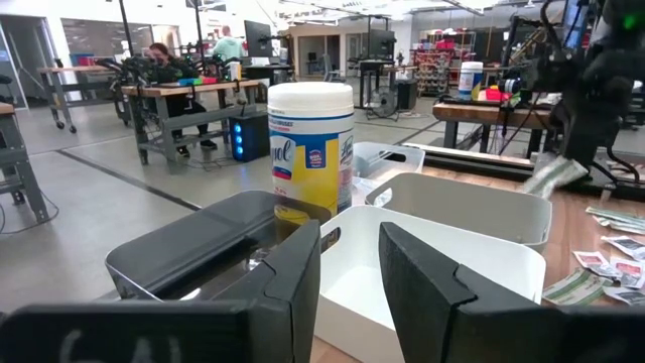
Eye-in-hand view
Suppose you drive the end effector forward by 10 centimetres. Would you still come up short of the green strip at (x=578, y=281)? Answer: yes
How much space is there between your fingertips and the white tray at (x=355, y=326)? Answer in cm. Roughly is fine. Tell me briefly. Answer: The gap from the gripper tips to the white tray at (x=355, y=326) is around 18 centimetres.
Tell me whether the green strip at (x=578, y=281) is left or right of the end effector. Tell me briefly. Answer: To reach the green strip at (x=578, y=281), the hand has to go right.
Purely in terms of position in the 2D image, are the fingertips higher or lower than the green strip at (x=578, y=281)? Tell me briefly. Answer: The fingertips are higher in the 2D image.
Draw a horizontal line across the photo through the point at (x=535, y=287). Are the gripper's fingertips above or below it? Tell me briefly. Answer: In the photo, the gripper's fingertips are above the point at (x=535, y=287).
